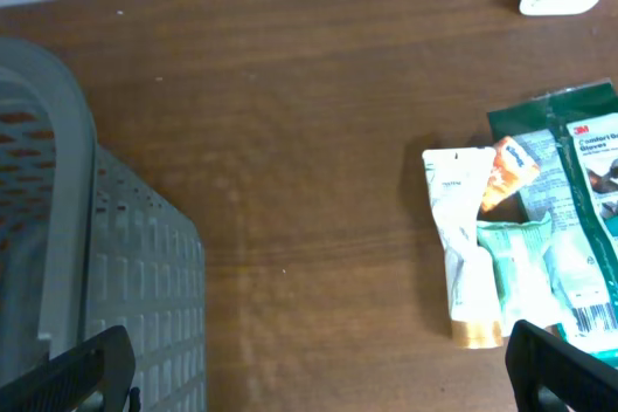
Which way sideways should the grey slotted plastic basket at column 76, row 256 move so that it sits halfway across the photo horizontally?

right

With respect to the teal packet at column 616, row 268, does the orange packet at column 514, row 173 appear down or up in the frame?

up

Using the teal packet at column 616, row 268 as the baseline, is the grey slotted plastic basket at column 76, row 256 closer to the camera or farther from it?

closer

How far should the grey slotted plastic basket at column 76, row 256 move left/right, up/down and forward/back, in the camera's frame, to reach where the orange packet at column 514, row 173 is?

right 12.4 inches, then up 2.4 inches, then forward 9.6 inches

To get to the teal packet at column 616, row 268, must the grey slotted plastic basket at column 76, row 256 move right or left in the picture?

right

